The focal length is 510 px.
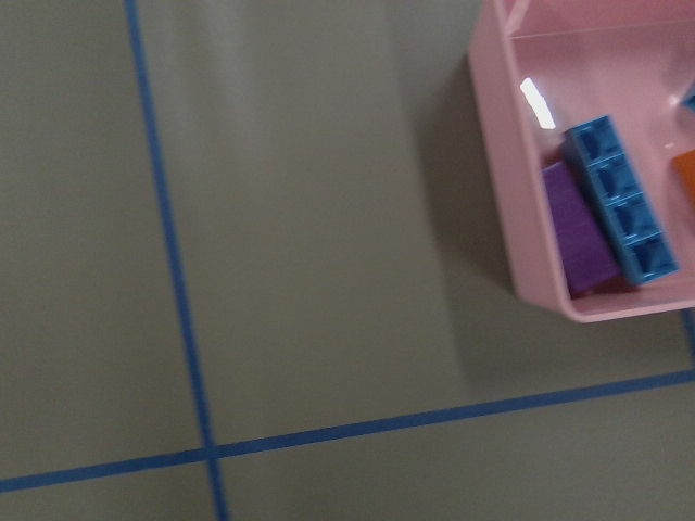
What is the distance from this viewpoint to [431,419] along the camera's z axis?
1.313 feet

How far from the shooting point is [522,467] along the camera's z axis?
399mm

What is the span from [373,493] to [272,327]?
153 mm

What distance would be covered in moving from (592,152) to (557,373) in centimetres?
17.5

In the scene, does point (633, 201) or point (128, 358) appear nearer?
point (633, 201)

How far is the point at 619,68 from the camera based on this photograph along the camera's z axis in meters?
0.421

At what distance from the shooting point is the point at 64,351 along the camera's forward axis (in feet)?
1.318

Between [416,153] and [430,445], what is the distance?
0.235 metres

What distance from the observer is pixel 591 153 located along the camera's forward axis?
1.260ft

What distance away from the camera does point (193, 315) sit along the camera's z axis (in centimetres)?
40.4

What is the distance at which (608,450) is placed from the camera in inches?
15.74

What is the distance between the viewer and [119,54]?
1.371ft

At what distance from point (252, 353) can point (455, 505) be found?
20.0cm

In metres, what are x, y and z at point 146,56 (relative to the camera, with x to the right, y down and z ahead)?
(-0.167, -0.171, 0.418)

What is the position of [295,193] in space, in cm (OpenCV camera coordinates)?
(-4.2, -5.7, 41.1)

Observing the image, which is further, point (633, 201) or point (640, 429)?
point (640, 429)

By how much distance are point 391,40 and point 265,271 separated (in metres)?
0.219

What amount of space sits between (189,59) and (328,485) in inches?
14.31

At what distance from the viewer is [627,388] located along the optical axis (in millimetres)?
403

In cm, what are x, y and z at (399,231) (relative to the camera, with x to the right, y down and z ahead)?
(4.1, -2.6, 41.0)

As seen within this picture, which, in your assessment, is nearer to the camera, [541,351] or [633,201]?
[633,201]
